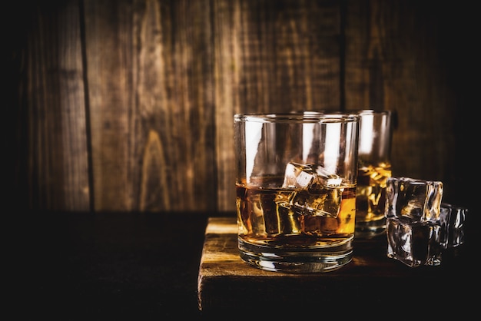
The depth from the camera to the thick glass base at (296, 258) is 51.6 centimeters.
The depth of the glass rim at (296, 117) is 52.1 centimeters.
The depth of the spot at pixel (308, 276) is 50.9 centimeters.
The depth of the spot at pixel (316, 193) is 51.7 centimeters.
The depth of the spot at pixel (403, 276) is 50.8 centimeters.
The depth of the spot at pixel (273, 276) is 50.8 centimeters.
